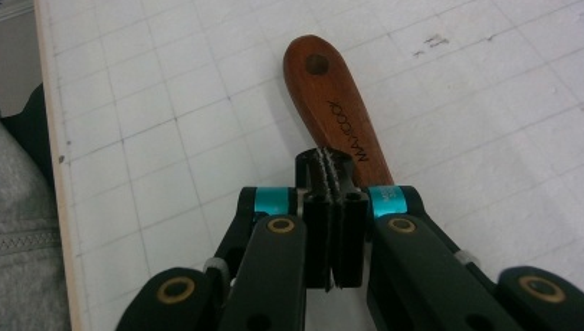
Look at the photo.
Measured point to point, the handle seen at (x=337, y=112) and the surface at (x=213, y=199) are 54mm apart.
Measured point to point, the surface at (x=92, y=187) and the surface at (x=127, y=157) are 17mm apart.
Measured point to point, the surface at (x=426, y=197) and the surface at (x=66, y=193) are 136mm apart.
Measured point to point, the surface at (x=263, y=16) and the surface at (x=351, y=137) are 81mm apart.
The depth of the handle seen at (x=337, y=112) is 101mm.
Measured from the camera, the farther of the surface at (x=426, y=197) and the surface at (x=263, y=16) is the surface at (x=263, y=16).
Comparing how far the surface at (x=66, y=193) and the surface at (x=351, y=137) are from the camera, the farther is the surface at (x=66, y=193).
